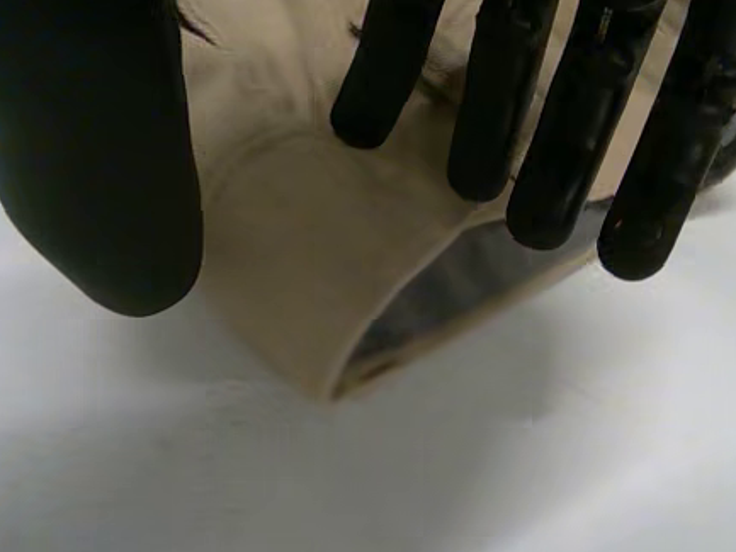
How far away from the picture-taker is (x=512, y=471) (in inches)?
5.66

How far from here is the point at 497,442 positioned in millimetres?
147

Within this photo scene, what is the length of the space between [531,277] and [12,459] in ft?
0.439

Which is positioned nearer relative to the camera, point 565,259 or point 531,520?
point 531,520

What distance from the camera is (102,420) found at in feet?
0.372

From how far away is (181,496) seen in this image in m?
0.110

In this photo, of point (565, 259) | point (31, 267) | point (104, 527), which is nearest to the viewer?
point (104, 527)

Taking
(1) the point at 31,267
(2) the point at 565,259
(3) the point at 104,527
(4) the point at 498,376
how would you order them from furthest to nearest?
(2) the point at 565,259 > (4) the point at 498,376 > (1) the point at 31,267 > (3) the point at 104,527

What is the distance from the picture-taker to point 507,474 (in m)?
0.142

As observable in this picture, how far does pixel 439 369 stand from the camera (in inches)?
6.05

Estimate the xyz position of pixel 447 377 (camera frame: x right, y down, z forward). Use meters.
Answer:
(0.019, 0.024, 0.153)

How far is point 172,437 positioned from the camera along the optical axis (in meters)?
0.116

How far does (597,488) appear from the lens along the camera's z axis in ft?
0.496

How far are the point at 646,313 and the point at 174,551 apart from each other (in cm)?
16.2

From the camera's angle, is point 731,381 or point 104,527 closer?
point 104,527

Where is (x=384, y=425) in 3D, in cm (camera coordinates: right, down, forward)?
(0.4, 3.1, 13.7)

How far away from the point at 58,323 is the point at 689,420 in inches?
6.36

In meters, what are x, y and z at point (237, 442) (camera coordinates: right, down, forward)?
(-0.023, 0.030, 0.121)

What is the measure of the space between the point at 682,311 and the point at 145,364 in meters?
0.177

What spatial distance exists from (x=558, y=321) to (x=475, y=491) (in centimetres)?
6.7

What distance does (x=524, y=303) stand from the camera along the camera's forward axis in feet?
0.599

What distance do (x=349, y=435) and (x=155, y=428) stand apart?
3.6 centimetres

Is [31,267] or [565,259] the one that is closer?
[31,267]
